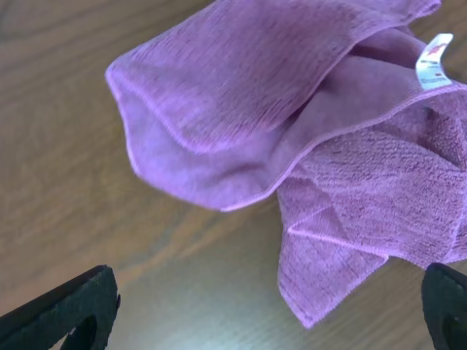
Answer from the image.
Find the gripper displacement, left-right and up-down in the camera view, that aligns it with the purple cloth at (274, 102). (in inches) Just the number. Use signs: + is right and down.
(+0.3, -0.8)

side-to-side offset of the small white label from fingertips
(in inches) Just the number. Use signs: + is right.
+4.3

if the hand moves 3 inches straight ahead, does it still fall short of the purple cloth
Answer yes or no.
yes

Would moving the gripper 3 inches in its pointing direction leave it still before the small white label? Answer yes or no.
yes

